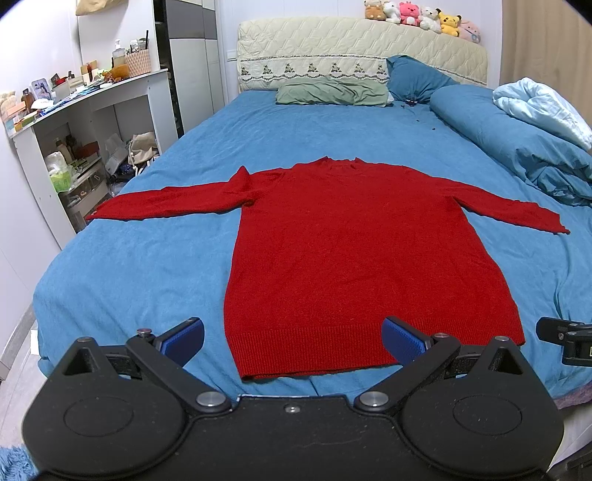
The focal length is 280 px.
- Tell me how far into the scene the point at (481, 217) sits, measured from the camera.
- About 49.4 cm.
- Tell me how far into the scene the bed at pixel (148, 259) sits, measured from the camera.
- About 44.7 cm.
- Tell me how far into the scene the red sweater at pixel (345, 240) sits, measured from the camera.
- About 44.5 cm.
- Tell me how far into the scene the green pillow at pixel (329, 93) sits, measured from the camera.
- About 125.8 cm.
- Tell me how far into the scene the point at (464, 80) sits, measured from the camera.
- About 131.8 cm.
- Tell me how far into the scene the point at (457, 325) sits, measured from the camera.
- About 30.2 cm.
